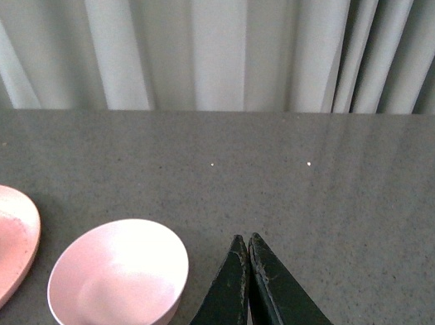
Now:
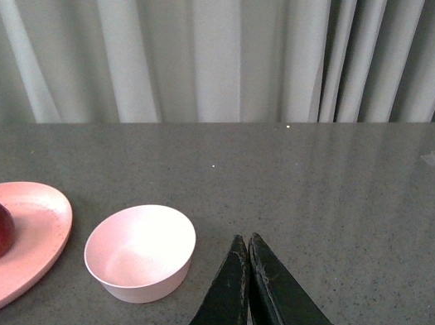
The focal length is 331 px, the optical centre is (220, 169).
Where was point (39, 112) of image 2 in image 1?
[15, 97]
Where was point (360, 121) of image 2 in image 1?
[379, 111]
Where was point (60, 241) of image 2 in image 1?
[25, 261]
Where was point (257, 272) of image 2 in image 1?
on the gripper
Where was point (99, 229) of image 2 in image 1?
[69, 251]
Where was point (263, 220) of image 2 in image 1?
[270, 235]
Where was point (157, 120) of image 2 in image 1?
[149, 107]
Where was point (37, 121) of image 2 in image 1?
[14, 106]
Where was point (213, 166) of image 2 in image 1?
[212, 165]
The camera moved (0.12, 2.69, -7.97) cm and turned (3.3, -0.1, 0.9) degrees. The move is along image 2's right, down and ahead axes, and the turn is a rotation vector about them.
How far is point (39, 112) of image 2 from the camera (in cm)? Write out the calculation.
Same point in image 1: (15, 97)
Lens distortion: small
With the camera's turn undone = (15, 97) rotated by (-3.3, 0.1, -0.9) degrees = (17, 120)
Parallax in x = 17 − 39 = -22 px
Pixels from centre = 17 − 220 = -203 px
Depth = (focal length × move right − pixels from centre × move ahead) / parallax = (331 × 0.12 − (-203) × (-7.97)) / (-22) = (39.72 − 1617.91) / (-22) = -1578.19 / (-22) = 71.7 cm
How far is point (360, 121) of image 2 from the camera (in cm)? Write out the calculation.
Same point in image 1: (379, 111)
Lens distortion: small
With the camera's turn undone = (379, 111) rotated by (-3.3, 0.1, -0.9) degrees = (378, 128)
Parallax in x = 378 − 360 = 18 px
Pixels from centre = 378 − 220 = 158 px
Depth = (focal length × move right − pixels from centre × move ahead) / parallax = (331 × 0.12 − 158 × (-7.97)) / 18 = (39.72 − (-1259.26)) / 18 = 1298.98 / 18 = 72.2 cm
